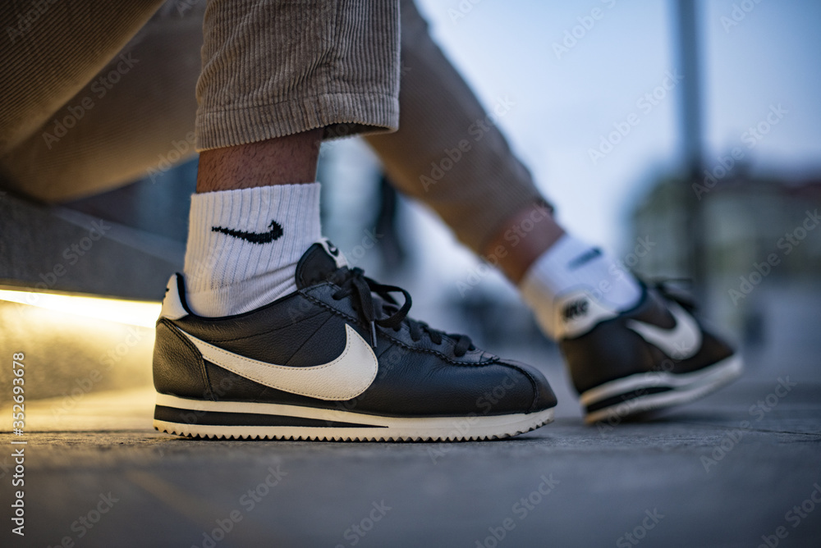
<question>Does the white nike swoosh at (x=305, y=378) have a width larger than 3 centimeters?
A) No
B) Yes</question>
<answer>B) Yes</answer>
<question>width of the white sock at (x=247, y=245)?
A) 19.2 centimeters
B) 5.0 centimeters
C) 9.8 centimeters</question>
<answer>C) 9.8 centimeters</answer>
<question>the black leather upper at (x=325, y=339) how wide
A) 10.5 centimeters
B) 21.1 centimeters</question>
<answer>A) 10.5 centimeters</answer>
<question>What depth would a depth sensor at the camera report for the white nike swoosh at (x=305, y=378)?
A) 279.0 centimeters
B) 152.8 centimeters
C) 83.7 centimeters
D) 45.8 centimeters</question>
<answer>D) 45.8 centimeters</answer>
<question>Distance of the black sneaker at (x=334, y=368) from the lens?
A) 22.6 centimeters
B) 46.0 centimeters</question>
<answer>B) 46.0 centimeters</answer>
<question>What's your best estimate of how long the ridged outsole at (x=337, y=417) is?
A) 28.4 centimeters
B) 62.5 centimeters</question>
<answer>A) 28.4 centimeters</answer>
